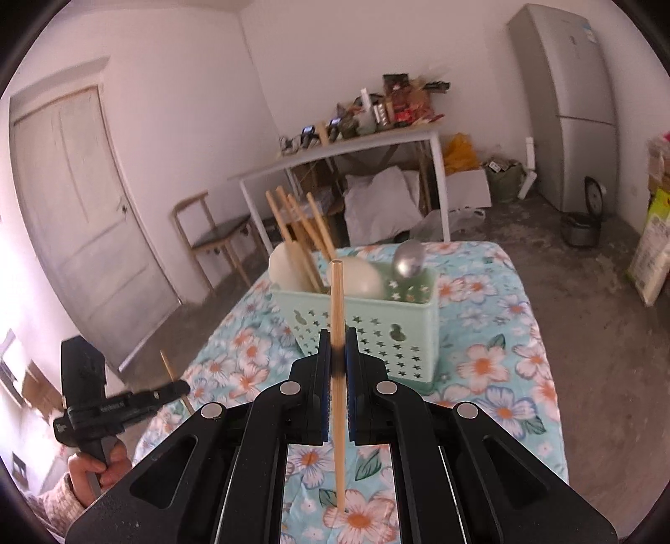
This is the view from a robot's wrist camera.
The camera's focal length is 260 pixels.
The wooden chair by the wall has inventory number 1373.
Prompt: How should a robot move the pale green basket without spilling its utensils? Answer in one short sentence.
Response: Grip it firmly on both sides and keep it upright while lifting it slowly.

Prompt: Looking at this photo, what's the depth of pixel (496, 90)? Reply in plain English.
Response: Pixel (496, 90) lies at roughly 1.42 meters from the camera.

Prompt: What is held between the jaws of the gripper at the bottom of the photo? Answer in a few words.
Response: A thin wooden stick

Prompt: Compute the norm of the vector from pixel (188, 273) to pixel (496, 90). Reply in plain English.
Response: Measured in 3D, the distance from pixel (188, 273) to pixel (496, 90) is 2.84 meters.

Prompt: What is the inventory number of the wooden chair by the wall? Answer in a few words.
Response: 1373

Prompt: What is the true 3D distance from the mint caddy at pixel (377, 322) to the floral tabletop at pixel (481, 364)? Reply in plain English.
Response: The 3D distance between the mint caddy at pixel (377, 322) and the floral tabletop at pixel (481, 364) comes to 0.15 meters.

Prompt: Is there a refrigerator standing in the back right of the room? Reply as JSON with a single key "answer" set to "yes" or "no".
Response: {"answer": "yes"}

